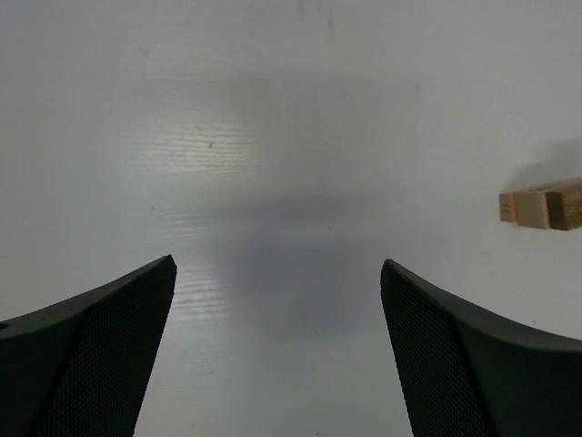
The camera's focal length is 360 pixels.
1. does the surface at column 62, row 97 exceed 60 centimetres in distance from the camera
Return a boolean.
false
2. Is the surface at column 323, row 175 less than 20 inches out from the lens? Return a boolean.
true
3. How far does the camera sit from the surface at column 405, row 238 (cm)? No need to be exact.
31 centimetres
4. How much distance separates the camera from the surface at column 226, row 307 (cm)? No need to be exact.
29 centimetres
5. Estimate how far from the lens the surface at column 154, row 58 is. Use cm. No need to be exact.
26 centimetres
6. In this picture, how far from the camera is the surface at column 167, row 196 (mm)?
275 millimetres
